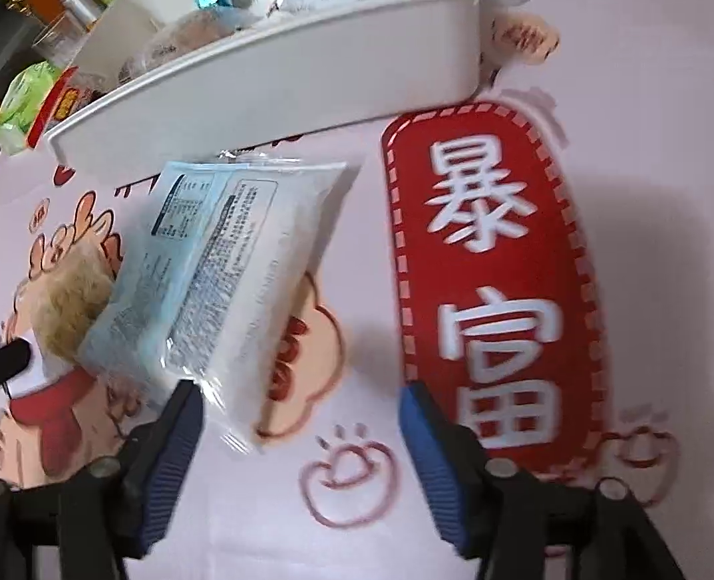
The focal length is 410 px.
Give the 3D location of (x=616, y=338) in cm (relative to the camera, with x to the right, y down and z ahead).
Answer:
(11.5, 2.2, 15.2)

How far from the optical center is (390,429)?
6.56 inches

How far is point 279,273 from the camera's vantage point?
0.184 metres

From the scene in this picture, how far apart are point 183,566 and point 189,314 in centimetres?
13.6

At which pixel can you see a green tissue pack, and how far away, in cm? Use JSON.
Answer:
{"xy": [23, 106], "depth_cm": 38.1}

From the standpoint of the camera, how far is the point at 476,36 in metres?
0.172

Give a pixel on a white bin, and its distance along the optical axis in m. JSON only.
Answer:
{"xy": [272, 68], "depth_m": 0.181}

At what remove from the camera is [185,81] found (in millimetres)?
180

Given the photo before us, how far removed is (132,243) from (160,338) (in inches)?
2.86

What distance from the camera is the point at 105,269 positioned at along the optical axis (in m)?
0.230

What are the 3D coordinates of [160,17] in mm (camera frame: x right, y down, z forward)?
(-202, -298, 330)

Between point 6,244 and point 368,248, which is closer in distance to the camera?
point 368,248

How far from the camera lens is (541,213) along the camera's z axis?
0.594ft

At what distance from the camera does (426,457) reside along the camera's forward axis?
0.309ft

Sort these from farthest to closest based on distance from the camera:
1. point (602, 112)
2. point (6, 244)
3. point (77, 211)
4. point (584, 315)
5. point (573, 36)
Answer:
point (6, 244) > point (77, 211) > point (573, 36) > point (602, 112) > point (584, 315)

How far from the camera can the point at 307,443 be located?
0.173m

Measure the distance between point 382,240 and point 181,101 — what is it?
0.136 meters

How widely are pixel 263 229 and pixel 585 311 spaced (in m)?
0.155

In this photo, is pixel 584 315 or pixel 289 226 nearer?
pixel 584 315
